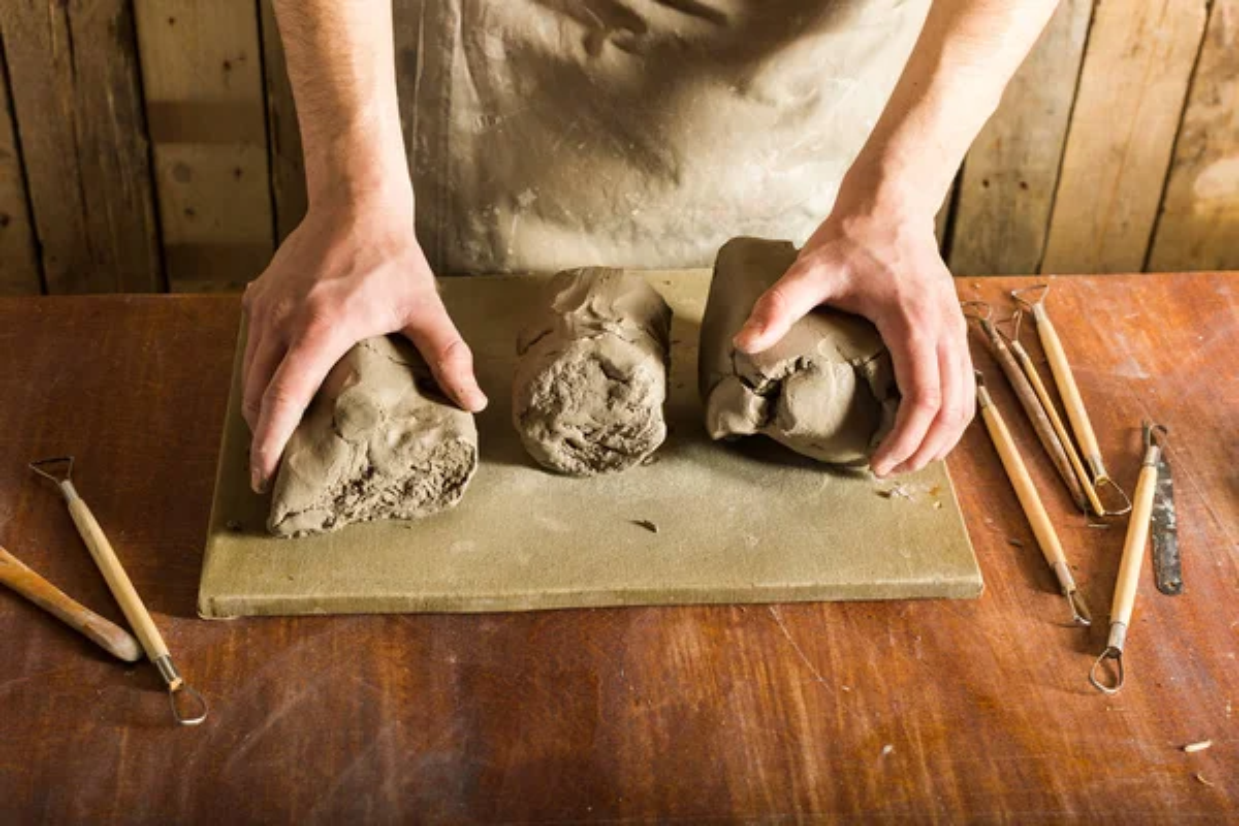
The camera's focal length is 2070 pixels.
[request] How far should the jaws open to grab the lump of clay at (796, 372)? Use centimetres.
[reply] 11.9
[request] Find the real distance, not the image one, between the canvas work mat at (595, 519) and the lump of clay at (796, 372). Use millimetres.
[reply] 160
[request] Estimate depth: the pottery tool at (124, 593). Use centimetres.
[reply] 128.2
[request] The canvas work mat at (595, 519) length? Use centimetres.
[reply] 47.6
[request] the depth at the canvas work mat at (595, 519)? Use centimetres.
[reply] 133.8
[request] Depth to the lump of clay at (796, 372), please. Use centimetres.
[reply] 133.2
